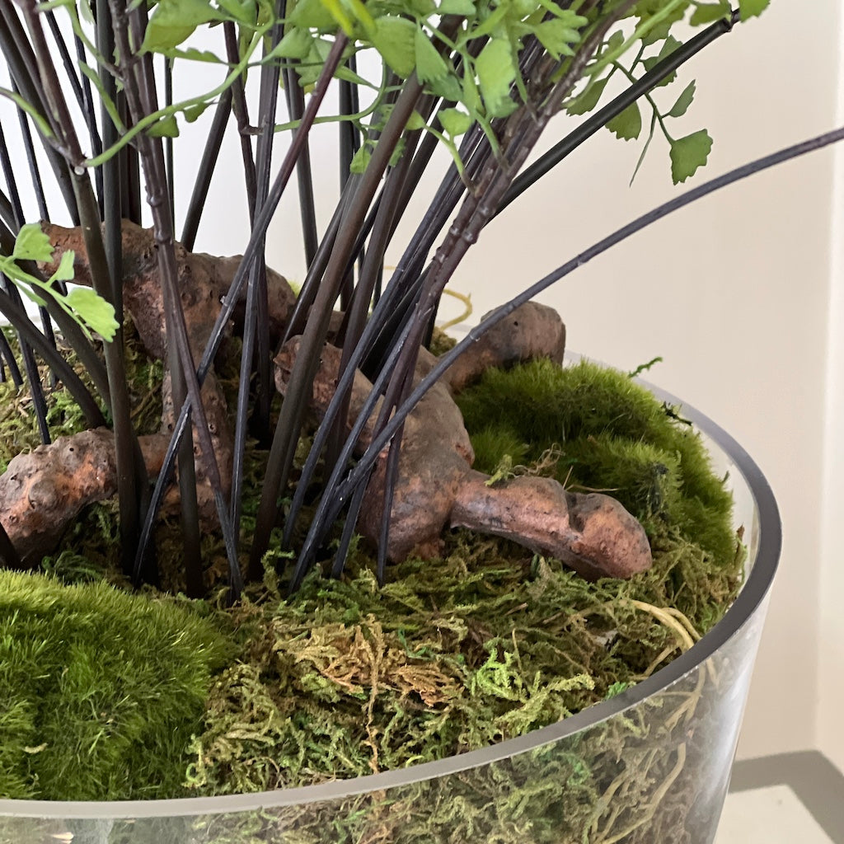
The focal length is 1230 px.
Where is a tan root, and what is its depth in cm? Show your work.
Location: (468, 490)
Endpoints: (276, 382), (645, 569)
Size in the image = √((645 − 276)² + (569 − 382)²) = 414 px
True size ≈ 11.9 cm
Depth = focal length × true size ÷ size in the image = 1230 × 11.9 ÷ 414 = 35.4 cm
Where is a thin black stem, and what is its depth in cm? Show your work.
Location: (243, 272)
Endpoints: (142, 555), (340, 35)
Size in the image = √((340 − 142)² + (555 − 35)²) = 556 px
True size ≈ 14.2 cm
Depth = focal length × true size ÷ size in the image = 1230 × 14.2 ÷ 556 = 31.4 cm
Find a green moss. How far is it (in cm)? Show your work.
Location: (604, 444)
Endpoints: (480, 383), (731, 513)
Size in the image = √((731 − 480)² + (513 − 383)²) = 283 px
True size ≈ 9.6 cm
Depth = focal length × true size ÷ size in the image = 1230 × 9.6 ÷ 283 = 41.7 cm
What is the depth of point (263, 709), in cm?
30.8
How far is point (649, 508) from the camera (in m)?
0.385
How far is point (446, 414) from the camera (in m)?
0.371
